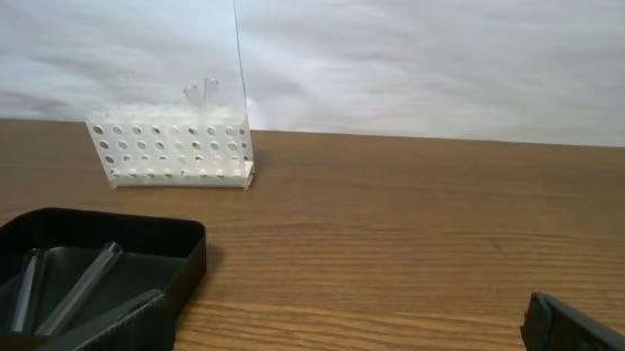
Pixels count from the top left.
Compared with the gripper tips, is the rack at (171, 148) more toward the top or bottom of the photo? Top.
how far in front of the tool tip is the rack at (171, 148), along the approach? 353 mm.
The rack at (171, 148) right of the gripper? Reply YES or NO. NO.
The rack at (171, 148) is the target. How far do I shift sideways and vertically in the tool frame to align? 228 mm to the left; 81 mm down.
